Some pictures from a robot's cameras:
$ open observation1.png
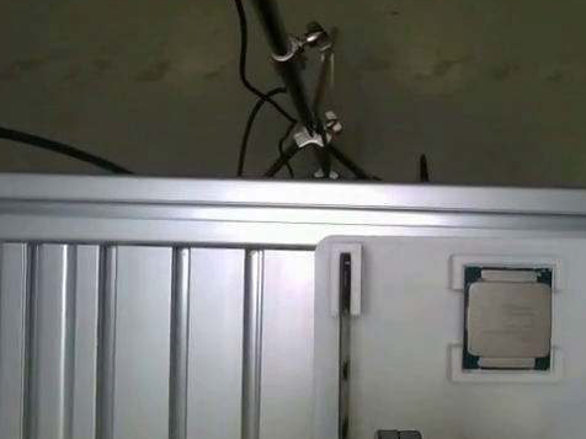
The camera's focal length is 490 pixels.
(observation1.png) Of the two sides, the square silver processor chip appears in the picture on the right.
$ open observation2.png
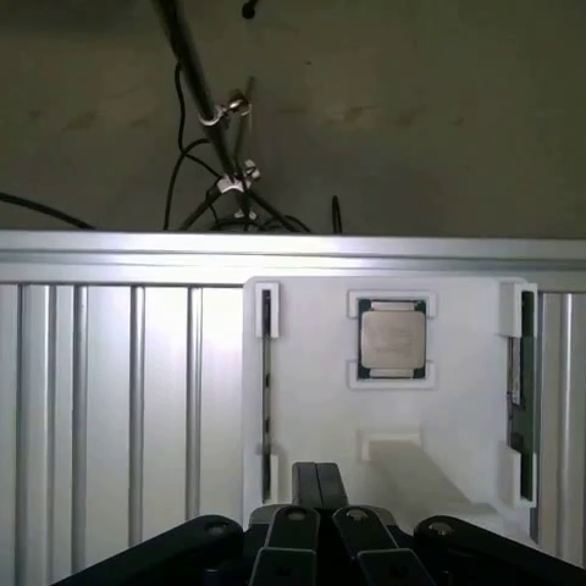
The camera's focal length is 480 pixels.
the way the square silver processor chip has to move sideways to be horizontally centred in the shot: left.
